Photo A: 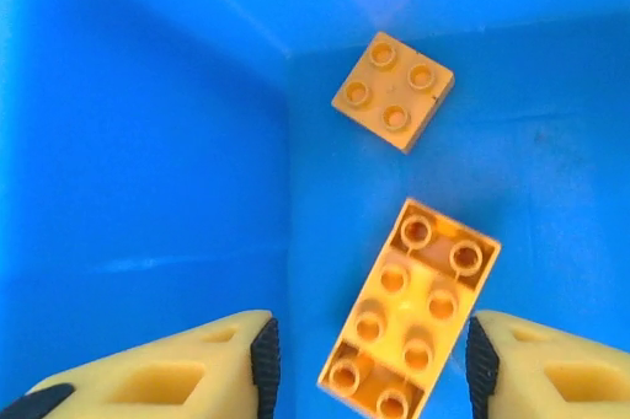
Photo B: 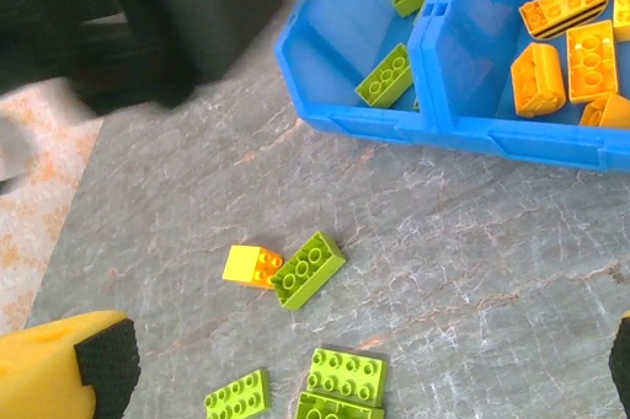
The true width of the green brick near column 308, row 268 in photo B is 4.0 cm.
